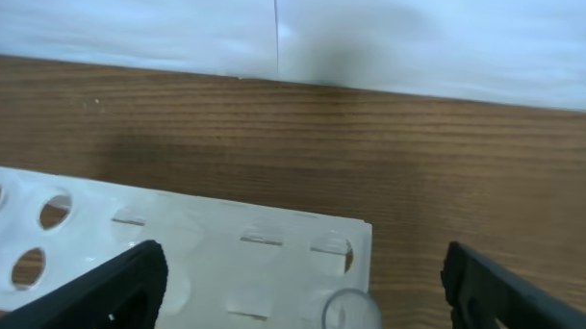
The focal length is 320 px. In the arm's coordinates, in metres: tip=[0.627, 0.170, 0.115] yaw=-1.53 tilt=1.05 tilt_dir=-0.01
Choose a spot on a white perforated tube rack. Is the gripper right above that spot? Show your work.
White perforated tube rack: at (263, 261)
Going straight down, the gripper lands at: (304, 271)
Gap right in the picture ≈ -0.017 m
Gap up in the picture ≈ 0.004 m
Picture right, in the arm's axes = (cos(yaw), sin(yaw)) = (cos(-1.53), sin(-1.53)) = (0.041, -0.999)
Picture up, in the arm's axes = (-sin(yaw), cos(yaw)) = (0.999, 0.041)
Move = gap right · picture right + gap up · picture up = -0.017 · (0.041, -0.999) + 0.004 · (0.999, 0.041) = (0.003, 0.017) m
Target = tip + move = (0.627, 0.170) + (0.003, 0.017) = (0.630, 0.187) m
Length of the move = √(0.003² + 0.017²) = 0.017 m
Lined up (within 0.02 m)? 0.017 < 0.02, so yes
